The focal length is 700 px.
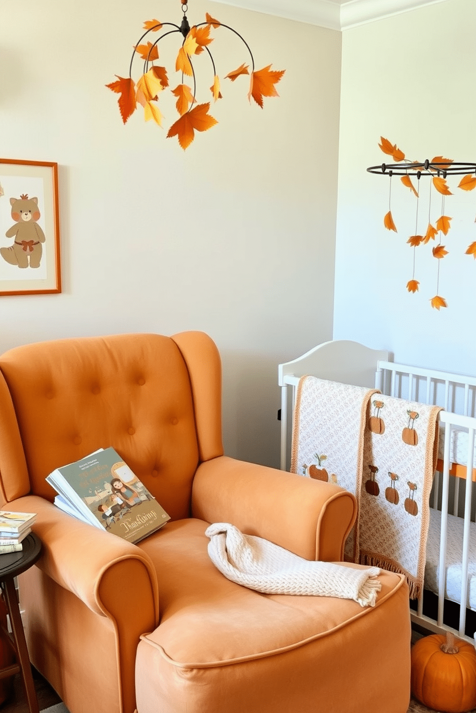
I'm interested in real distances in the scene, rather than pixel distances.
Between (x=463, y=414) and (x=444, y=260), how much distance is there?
61 centimetres

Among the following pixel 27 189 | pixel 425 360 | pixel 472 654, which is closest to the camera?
pixel 472 654

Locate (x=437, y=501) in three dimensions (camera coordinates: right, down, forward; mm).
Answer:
(794, 579, 2779)

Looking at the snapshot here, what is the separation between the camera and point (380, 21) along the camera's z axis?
9.50 ft

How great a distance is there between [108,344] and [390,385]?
1312 mm

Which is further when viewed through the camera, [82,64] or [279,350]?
[279,350]

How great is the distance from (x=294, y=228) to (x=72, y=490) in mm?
1602

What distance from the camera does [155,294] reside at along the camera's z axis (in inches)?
106

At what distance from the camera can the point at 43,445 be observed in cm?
212

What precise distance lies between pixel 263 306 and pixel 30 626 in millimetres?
1559

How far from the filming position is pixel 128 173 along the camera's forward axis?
8.42 feet

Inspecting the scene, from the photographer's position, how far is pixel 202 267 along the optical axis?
9.21 ft

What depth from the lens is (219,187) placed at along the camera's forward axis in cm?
281

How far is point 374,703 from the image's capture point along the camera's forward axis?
1.73m

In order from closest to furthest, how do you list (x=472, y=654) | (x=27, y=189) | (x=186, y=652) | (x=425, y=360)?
(x=186, y=652) → (x=472, y=654) → (x=27, y=189) → (x=425, y=360)

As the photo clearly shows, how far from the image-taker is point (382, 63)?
2.92 metres

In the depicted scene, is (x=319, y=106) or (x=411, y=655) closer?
(x=411, y=655)

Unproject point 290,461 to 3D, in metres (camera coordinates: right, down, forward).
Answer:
(0.23, 0.47, 3.10)

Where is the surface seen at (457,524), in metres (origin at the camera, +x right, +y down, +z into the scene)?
(0.78, 0.60, 2.49)

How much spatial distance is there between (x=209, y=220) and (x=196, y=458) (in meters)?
0.97

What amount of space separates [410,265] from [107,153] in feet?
4.25

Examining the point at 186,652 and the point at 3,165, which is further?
the point at 3,165

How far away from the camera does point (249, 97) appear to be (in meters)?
1.18
